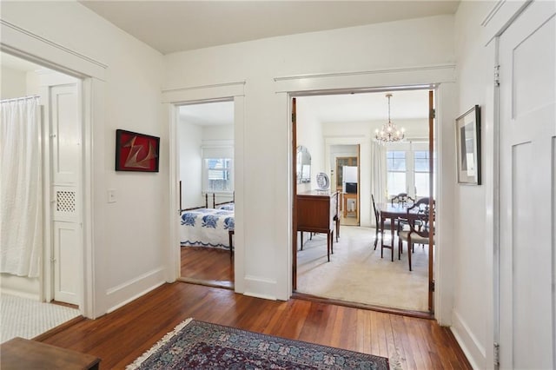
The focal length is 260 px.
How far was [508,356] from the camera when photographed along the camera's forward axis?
139cm

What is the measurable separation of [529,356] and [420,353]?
77 centimetres

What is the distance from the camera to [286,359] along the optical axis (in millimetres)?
1796

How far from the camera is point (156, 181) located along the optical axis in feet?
9.87

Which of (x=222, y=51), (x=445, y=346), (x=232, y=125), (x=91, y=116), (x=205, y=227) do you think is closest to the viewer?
(x=445, y=346)

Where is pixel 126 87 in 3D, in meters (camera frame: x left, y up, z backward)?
(1.53, 0.99, -2.62)

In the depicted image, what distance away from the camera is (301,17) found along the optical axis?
2.33 m

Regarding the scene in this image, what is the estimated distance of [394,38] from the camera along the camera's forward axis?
2.37 m

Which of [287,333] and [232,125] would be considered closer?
[287,333]

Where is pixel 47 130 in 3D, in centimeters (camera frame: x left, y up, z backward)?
(225, 53, -253)

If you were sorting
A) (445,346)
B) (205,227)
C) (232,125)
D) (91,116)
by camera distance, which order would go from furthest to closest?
(232,125) → (205,227) → (91,116) → (445,346)

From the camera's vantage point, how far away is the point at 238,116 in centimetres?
280

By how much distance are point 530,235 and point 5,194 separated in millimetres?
4274

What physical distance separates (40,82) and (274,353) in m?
3.28

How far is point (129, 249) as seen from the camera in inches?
105

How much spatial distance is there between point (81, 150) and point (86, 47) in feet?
2.93

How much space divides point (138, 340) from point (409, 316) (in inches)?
90.9

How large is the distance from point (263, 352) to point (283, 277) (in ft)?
2.77

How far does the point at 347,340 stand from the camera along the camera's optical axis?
6.65ft

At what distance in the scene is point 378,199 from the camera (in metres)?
6.66

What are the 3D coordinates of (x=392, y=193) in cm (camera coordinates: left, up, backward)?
(-292, -21, -661)

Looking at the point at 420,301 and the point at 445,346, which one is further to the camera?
the point at 420,301

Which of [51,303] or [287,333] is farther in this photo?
[51,303]
